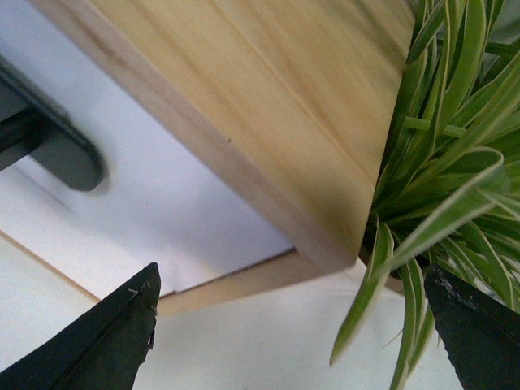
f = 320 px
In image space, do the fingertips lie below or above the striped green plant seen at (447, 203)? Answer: below
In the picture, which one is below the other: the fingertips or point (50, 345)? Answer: point (50, 345)
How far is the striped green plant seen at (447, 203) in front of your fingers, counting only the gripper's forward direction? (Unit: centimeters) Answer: 1.7 cm
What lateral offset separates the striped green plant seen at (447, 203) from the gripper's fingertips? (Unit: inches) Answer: right by 2.2 in
